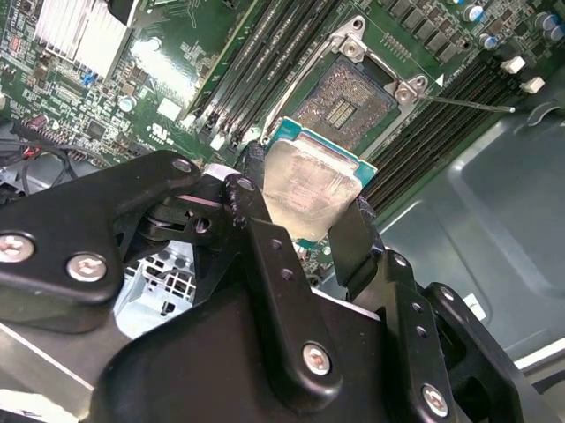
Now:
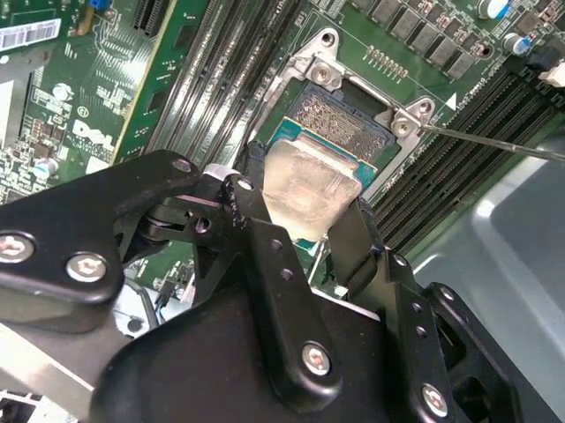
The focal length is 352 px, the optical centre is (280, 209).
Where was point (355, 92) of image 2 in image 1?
[372, 66]
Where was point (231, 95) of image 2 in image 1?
[282, 59]
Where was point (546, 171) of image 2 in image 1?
[504, 138]
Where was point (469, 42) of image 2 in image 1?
[455, 37]
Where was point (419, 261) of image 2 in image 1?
[406, 207]
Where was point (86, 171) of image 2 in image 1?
[158, 109]
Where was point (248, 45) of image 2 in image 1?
[300, 23]
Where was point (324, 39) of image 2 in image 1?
[355, 24]
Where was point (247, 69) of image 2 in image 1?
[297, 40]
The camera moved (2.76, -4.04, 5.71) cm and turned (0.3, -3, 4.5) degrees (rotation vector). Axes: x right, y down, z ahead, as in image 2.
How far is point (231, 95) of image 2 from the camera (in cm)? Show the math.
In image 1: (282, 59)
Lens distortion: small
Corrected for the turn = (282, 59) rotated by (-0.3, 3, -4.5) degrees = (289, 61)
Disparity in x = 289 − 231 = 58 px
Pixels from centre = 289 − 280 = 9 px
Depth = (focal length × move right − pixels from centre × move ahead) ÷ disparity = (352 × 2.76 − 9 × 5.71) ÷ 58 = (971.52 − 51.39) ÷ 58 = 920.13 ÷ 58 = 15.9 cm
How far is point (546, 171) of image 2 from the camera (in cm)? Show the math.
In image 1: (504, 138)
Lens distortion: small
Corrected for the turn = (504, 138) rotated by (-0.3, 3, -4.5) degrees = (524, 119)
Disparity in y = 119 − 171 = -52 px
Pixels from centre = 119 − 209 = -90 px
Depth = (focal length × move down − pixels from centre × move ahead) ÷ disparity = (352 × (-4.04) − (-90) × 5.71) ÷ (-52) = (-1422.08 − (-513.9)) ÷ (-52) = -908.18 ÷ (-52) = 17.5 cm
